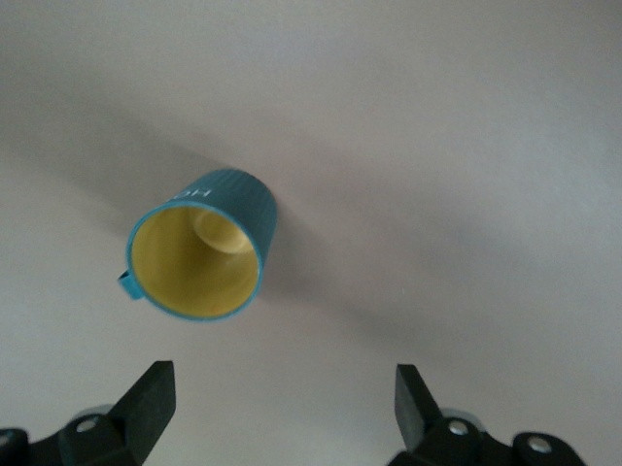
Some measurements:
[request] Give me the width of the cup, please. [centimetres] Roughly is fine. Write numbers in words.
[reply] eight centimetres
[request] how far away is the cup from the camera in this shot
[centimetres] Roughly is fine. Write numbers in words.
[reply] thirty centimetres
